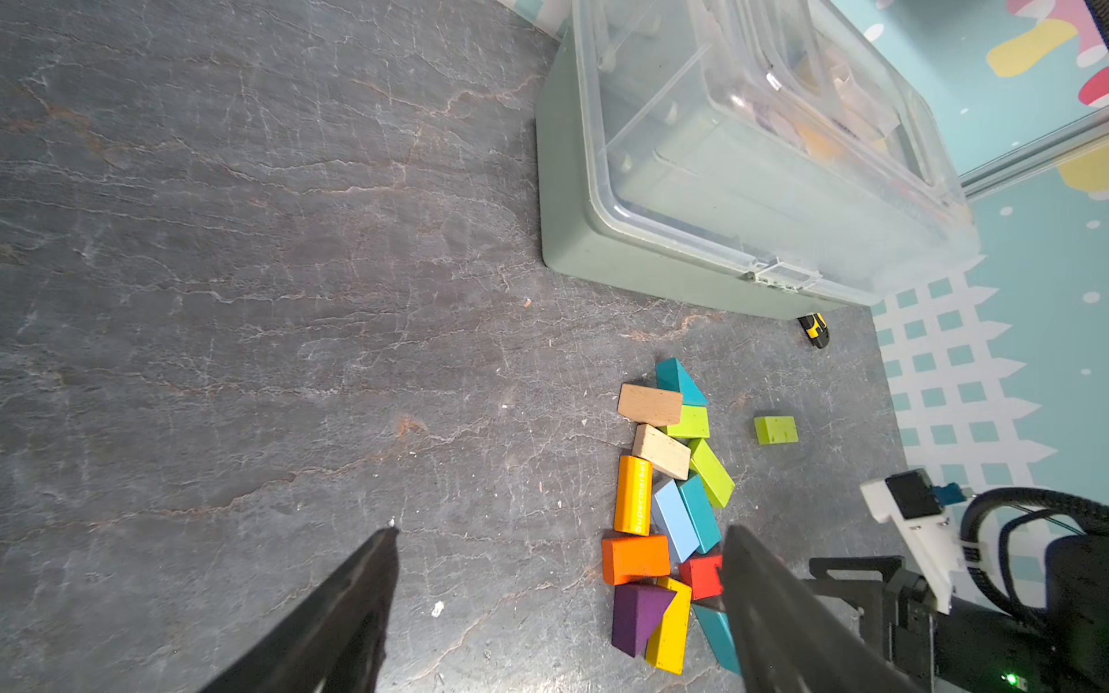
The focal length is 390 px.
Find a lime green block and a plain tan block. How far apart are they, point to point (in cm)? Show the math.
Lime green block: at (691, 427), depth ≈ 39.3 cm
Plain tan block: at (648, 405), depth ≈ 36.4 cm
Gap across the image ≈ 5.5 cm
Depth gap = 39.3 - 36.4 = 2.9 cm
Total distance = √(gap across the image² + depth gap²) = √(5.5² + 2.9²) = 6.2 cm
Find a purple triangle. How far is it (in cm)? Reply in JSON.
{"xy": [641, 602], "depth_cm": 29.5}
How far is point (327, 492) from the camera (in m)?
0.24
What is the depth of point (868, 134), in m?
0.31
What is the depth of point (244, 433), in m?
0.23
